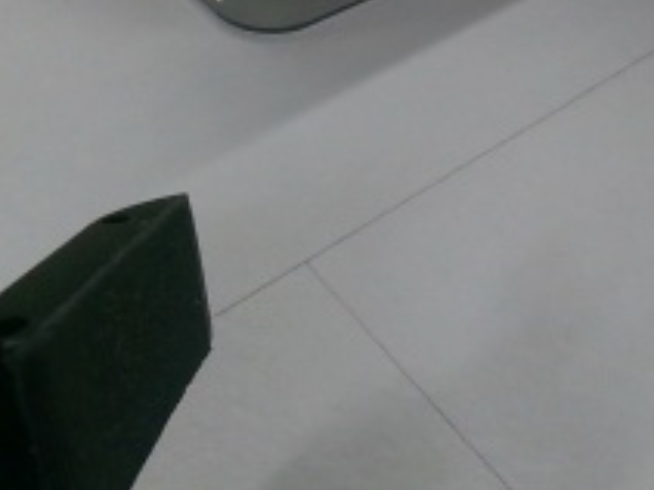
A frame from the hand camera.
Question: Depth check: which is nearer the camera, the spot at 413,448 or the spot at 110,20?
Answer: spot at 413,448

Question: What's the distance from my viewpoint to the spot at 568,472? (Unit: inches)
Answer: 5.2

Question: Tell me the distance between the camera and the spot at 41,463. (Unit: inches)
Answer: 2.9

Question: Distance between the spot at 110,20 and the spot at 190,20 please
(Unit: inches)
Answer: 0.9

